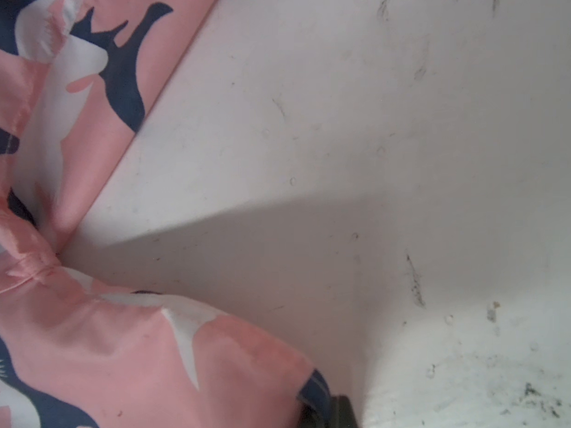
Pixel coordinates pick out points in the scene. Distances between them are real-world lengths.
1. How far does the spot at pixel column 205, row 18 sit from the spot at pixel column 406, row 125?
Around 9.9 cm, point to point.
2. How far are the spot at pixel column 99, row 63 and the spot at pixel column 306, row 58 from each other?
Estimated: 9.3 cm.
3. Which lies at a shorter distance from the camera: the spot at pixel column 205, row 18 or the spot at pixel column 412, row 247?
The nearer one is the spot at pixel column 412, row 247.
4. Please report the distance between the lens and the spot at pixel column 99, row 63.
15.4 cm or so.
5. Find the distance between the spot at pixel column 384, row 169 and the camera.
Roughly 13.1 cm.
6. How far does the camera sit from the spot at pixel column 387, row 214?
Approximately 12.9 cm.
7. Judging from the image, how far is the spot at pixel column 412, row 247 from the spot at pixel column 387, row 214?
About 1.7 cm, straight-line.
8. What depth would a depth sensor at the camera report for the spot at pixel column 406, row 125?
Estimated at 12.9 cm.
